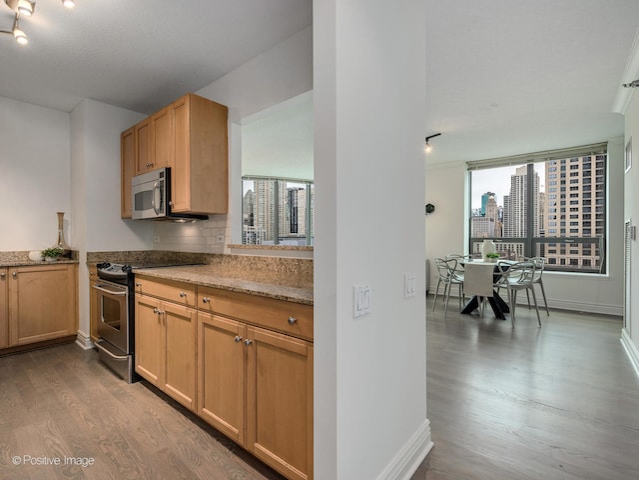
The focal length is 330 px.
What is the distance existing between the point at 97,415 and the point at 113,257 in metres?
1.95

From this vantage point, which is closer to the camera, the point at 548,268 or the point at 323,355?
the point at 323,355

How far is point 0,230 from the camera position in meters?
3.43

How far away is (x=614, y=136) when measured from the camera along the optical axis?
15.5ft

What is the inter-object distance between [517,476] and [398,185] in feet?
5.11

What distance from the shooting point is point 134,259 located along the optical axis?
3.86m

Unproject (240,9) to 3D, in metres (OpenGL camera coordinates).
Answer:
(-0.50, 1.46, -2.11)

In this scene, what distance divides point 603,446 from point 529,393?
2.06 feet

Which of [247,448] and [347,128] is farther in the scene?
[247,448]

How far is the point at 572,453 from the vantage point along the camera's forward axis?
1817mm

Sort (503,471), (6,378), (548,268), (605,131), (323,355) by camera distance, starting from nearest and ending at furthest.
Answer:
1. (323,355)
2. (503,471)
3. (6,378)
4. (605,131)
5. (548,268)

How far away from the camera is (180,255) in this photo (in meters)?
3.53

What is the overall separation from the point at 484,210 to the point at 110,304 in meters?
6.14

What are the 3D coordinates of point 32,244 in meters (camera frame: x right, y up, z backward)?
(-3.13, -0.05, -3.62)

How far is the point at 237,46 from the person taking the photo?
252cm

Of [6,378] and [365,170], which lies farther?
[6,378]

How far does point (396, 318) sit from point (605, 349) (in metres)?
3.29

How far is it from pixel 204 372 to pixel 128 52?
8.06 ft

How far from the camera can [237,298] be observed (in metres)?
1.74

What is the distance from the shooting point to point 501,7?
6.85ft

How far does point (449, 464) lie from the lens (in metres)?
1.74

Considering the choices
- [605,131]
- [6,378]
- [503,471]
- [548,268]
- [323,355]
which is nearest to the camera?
[323,355]

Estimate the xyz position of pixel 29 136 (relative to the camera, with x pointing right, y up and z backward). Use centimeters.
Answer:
(-312, 111, -356)
